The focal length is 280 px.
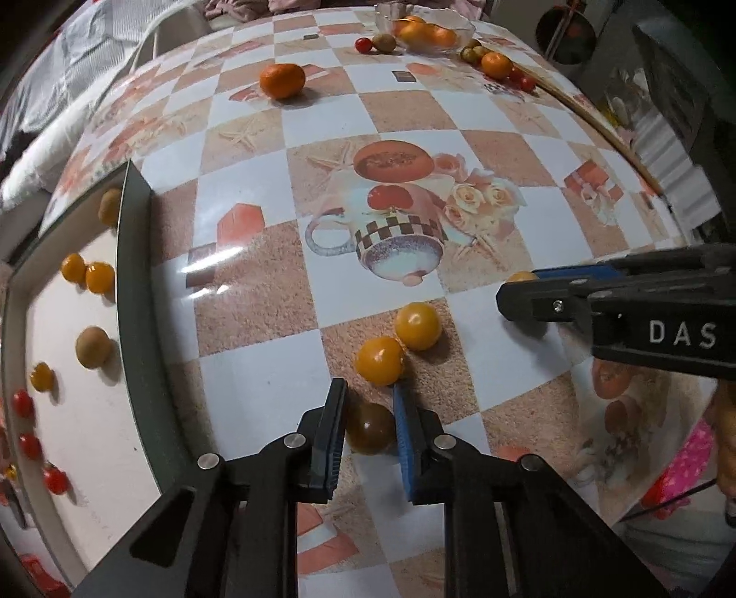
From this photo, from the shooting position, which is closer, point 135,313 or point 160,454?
point 160,454

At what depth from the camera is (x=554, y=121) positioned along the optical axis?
0.20 m

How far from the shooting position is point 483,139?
7.08 inches

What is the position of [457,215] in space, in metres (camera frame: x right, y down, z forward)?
(0.052, -0.058, 0.156)

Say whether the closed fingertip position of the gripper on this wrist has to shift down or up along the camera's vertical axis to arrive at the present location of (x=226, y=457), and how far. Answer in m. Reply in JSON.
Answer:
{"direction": "down", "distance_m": 0.036}

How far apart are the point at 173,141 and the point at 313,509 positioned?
28.7cm

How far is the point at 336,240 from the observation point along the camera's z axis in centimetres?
14.7

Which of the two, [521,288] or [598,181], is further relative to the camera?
[598,181]

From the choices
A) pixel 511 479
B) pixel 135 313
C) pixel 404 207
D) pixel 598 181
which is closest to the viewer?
pixel 511 479

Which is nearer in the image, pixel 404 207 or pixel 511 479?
pixel 511 479

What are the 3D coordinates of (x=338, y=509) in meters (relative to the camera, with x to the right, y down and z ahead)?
(-0.016, 0.093, 0.111)

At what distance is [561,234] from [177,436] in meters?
0.26

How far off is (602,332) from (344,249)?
123 millimetres

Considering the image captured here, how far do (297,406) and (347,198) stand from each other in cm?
11.6

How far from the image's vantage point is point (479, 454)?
0.07m

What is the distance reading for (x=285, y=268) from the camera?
0.14 m

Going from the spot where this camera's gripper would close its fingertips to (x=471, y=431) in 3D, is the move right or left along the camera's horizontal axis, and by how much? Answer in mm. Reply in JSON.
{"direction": "right", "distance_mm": 50}

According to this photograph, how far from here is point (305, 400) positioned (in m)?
0.12

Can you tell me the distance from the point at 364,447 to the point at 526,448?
0.09 m

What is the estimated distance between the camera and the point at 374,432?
110mm

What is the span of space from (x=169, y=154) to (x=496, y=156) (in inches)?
10.24

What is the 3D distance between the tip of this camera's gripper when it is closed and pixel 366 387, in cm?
0.3

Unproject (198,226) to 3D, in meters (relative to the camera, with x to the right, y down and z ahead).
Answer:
(-0.106, -0.054, 0.145)

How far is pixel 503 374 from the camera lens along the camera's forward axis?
0.438ft

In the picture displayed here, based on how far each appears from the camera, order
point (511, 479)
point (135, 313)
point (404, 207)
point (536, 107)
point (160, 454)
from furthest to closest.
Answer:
point (536, 107), point (404, 207), point (135, 313), point (160, 454), point (511, 479)

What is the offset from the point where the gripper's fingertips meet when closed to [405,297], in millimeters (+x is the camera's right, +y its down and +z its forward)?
(18, -43, 11)

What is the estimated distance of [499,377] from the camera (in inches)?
5.23
